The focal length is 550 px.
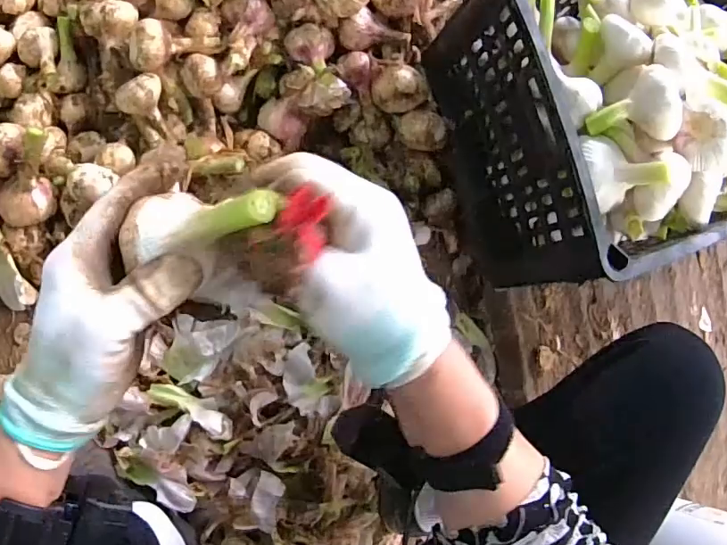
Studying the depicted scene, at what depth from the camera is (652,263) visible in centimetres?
42.9

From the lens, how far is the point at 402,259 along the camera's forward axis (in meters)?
0.26

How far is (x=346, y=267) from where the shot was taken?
0.796ft

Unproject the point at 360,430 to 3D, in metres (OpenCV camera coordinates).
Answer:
(0.001, 0.092, 0.317)

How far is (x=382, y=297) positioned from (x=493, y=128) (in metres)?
0.37

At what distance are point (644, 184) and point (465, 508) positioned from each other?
0.30 metres

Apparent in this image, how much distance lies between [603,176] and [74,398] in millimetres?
424

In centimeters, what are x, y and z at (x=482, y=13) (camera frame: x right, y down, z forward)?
(13.0, -24.0, 48.1)

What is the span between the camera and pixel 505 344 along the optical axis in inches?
26.26

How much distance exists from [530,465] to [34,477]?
0.888ft

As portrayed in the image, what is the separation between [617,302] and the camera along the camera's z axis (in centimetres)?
67.8

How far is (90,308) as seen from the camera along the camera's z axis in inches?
8.82

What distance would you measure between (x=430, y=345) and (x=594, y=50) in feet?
1.24

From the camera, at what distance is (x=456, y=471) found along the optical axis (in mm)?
285

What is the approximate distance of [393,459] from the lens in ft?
0.99

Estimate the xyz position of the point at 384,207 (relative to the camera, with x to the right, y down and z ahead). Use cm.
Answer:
(1.1, -3.1, 26.5)

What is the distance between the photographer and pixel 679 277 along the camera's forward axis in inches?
27.54
